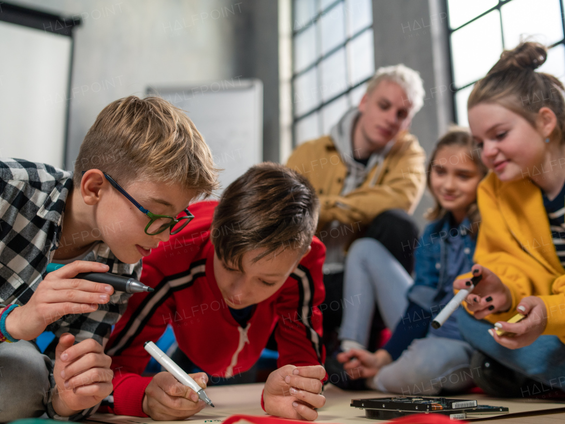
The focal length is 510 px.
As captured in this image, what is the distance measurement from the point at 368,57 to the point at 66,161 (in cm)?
188

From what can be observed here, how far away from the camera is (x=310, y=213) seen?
93cm

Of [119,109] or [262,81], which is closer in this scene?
[119,109]

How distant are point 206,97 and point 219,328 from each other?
2.48 metres

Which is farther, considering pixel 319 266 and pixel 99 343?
pixel 319 266

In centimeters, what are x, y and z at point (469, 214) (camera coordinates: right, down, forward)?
(53, 1, 145)

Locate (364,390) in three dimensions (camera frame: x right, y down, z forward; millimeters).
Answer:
(212, 460, 1324)

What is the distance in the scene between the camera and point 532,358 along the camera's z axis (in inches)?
39.6

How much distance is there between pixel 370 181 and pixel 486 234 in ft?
2.21

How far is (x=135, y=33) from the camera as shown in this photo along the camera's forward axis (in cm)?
344

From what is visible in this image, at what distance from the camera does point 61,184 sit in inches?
33.2

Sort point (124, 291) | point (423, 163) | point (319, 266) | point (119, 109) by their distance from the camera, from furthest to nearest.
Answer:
point (423, 163) > point (319, 266) > point (119, 109) > point (124, 291)

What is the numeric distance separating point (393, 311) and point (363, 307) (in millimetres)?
99

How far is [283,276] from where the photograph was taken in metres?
0.89

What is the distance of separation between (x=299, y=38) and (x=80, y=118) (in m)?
1.59

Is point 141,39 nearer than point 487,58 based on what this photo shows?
No

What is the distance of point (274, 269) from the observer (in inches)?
34.0

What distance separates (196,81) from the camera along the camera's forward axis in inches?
144

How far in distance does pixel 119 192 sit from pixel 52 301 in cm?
23

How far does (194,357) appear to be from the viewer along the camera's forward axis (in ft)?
3.64

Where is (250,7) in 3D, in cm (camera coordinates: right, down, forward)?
(-24, -157, 392)

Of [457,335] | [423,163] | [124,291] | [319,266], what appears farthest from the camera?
[423,163]

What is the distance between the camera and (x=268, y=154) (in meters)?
3.62
